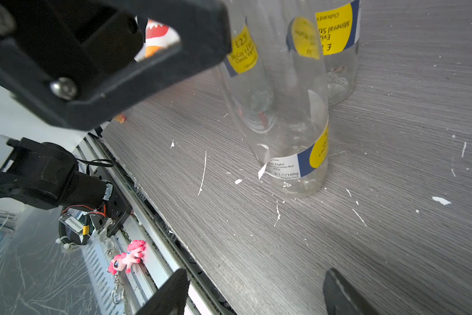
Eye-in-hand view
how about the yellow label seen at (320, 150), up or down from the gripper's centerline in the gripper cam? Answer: It's up.
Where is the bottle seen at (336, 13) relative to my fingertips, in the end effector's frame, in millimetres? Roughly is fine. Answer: Shift 64 mm to the right, 127 mm up and 134 mm forward.
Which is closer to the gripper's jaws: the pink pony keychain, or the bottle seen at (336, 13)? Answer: It's the bottle.
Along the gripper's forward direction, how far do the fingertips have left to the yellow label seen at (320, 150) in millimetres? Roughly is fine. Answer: 83 mm from the fingertips.
